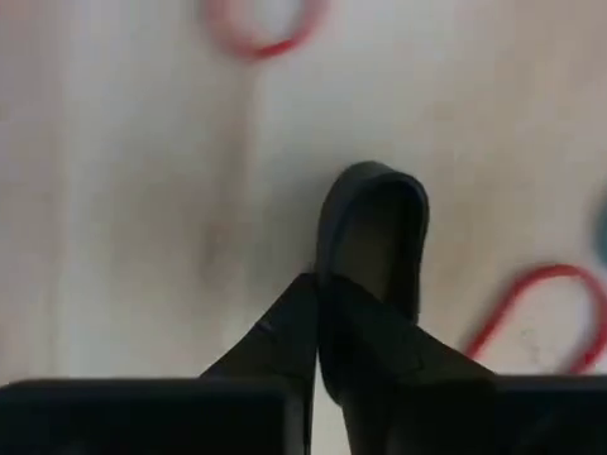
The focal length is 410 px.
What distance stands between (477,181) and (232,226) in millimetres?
61

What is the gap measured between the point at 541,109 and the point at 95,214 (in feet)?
0.357

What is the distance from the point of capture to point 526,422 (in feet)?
0.119

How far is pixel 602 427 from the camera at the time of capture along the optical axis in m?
0.037

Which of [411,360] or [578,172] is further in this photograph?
[578,172]

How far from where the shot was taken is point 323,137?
0.316 feet

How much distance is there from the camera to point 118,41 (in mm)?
88

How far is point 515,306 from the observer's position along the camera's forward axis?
110 millimetres

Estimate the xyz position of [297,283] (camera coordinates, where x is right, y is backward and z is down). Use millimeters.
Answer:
(-1, -99, 13)

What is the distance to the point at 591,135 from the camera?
10.0cm

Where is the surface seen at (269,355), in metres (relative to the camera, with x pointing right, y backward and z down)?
(-0.005, -0.064, 0.020)

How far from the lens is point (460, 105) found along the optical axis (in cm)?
9.6

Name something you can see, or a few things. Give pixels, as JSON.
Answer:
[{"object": "black band", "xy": [374, 234]}]

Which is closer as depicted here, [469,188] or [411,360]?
[411,360]

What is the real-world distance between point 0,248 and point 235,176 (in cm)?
6.1

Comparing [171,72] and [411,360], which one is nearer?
[411,360]

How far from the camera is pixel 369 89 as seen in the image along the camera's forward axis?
0.309 feet

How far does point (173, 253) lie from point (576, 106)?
0.102 m
